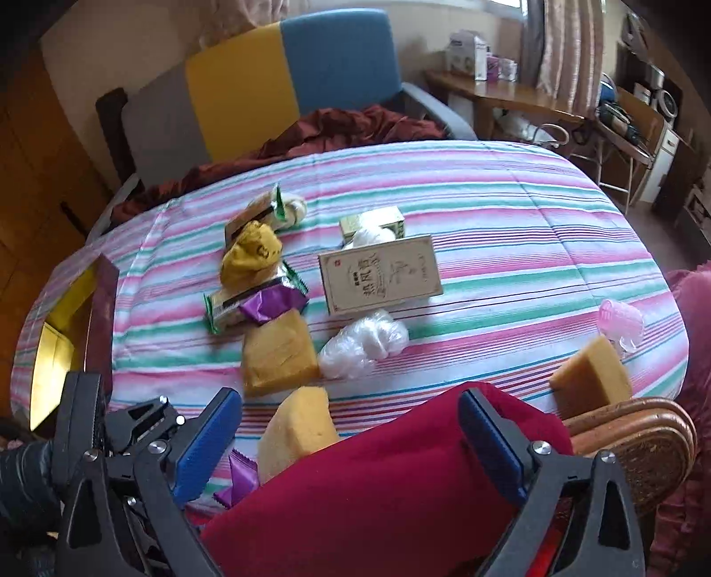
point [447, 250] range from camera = 11.4 inches
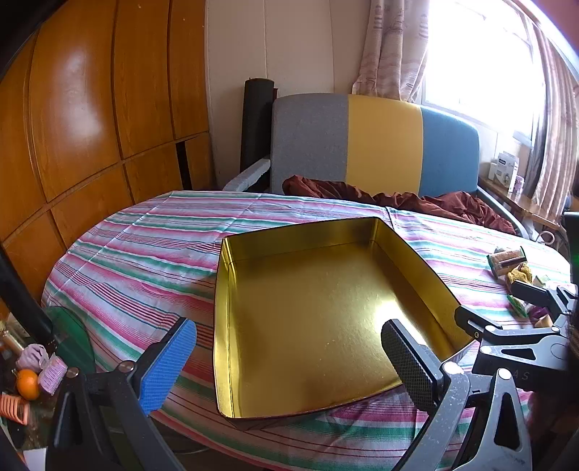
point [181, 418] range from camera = 6.3 inches
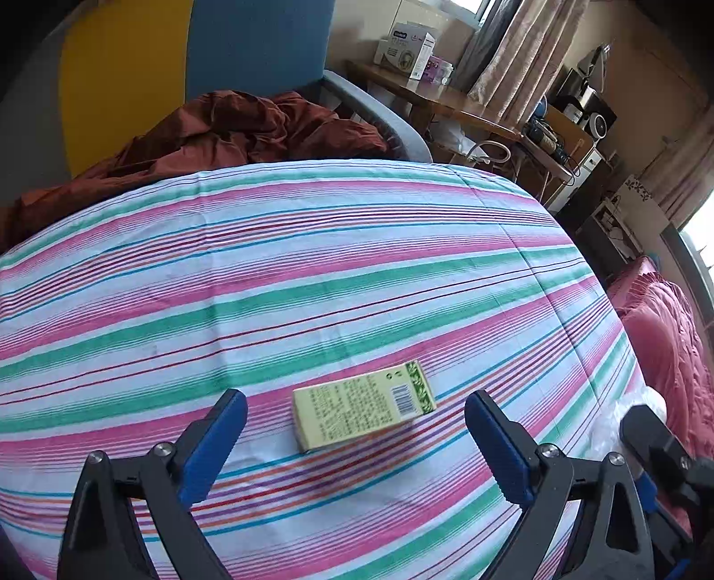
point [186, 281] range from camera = 6.4 inches
